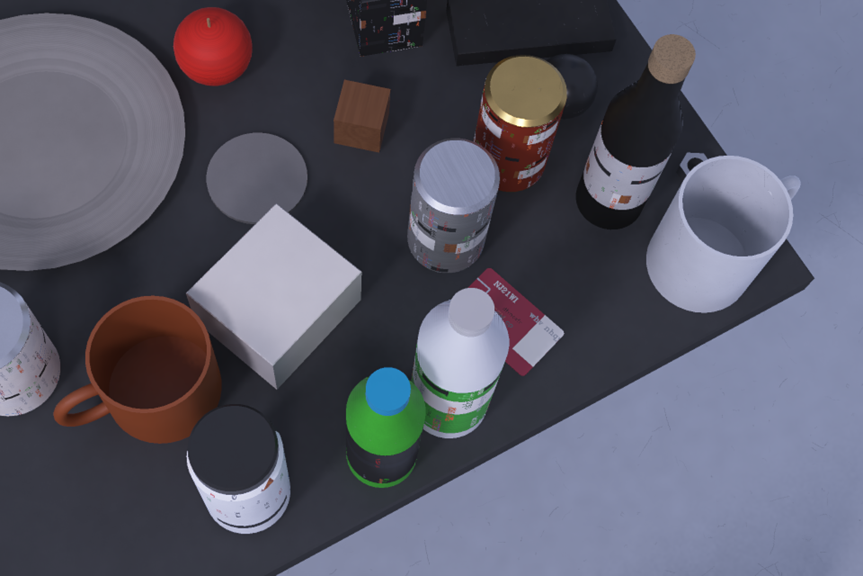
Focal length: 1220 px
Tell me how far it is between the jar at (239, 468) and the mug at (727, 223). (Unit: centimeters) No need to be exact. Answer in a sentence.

The estimated distance from the mug at (727, 223) to the jar at (239, 468) is 49 centimetres.

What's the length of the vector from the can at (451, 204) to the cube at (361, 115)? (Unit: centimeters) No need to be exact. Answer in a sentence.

The distance of the can at (451, 204) from the cube at (361, 115) is about 16 centimetres.

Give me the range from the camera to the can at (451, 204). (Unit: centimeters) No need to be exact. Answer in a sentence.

The picture puts the can at (451, 204) at a depth of 93 centimetres.

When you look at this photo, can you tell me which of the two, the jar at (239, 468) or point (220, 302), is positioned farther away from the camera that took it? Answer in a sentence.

In terms of distance to the camera, between the jar at (239, 468) and point (220, 302) the larger belongs to point (220, 302).

